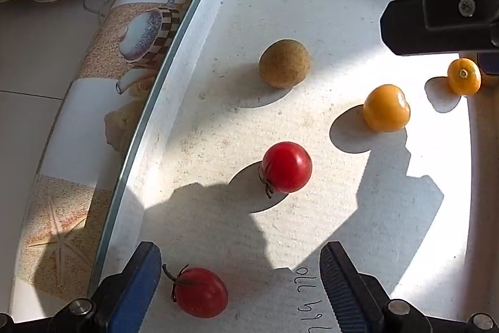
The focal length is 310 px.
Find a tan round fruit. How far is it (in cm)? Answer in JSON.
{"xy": [283, 63], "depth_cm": 14.3}
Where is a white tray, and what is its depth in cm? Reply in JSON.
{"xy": [498, 176], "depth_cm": 14.1}
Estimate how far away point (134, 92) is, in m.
0.168
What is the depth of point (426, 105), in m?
0.156
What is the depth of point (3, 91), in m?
0.889
